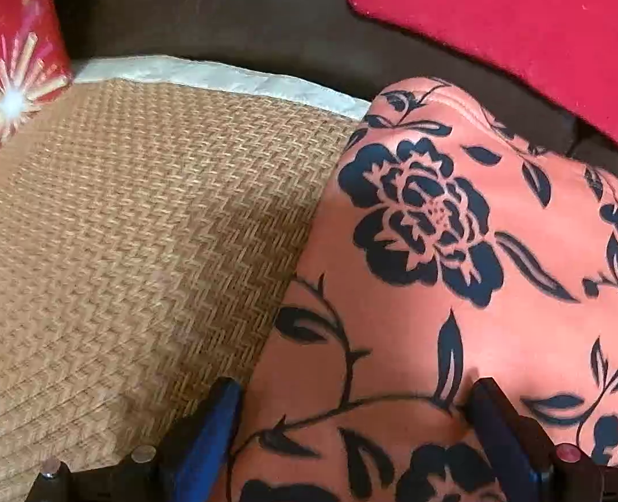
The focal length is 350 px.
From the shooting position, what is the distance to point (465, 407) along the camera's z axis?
98 millimetres

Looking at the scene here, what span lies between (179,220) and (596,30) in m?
0.321

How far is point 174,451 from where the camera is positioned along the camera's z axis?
0.072 meters

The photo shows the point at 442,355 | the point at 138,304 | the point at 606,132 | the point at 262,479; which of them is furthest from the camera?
the point at 606,132

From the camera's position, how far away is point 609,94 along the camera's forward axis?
189 millimetres

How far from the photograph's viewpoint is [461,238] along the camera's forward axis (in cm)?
12.6

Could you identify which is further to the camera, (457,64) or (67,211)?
(457,64)

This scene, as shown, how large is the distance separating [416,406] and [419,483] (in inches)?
0.97

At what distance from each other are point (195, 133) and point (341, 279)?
0.405 ft

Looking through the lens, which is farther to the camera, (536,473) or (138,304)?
(138,304)

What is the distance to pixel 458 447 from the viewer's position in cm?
9.0

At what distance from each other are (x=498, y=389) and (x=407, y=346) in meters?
0.033

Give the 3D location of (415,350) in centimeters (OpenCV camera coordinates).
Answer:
(3.3, 3.2, 10.6)

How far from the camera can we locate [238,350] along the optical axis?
12.7 centimetres

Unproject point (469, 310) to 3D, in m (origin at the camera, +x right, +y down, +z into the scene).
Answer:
(0.056, 0.020, 0.113)

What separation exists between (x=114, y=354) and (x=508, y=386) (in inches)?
5.83

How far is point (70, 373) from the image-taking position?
11.5cm

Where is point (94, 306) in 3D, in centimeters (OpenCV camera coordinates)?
(-9.2, 2.0, 13.0)

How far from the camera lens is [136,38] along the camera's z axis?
0.271 meters

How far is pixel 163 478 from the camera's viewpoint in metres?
0.064

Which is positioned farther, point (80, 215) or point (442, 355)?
point (80, 215)

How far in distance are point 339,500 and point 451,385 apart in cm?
5.1

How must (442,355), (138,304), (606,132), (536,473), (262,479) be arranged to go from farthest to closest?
(606,132) > (138,304) > (442,355) > (262,479) > (536,473)
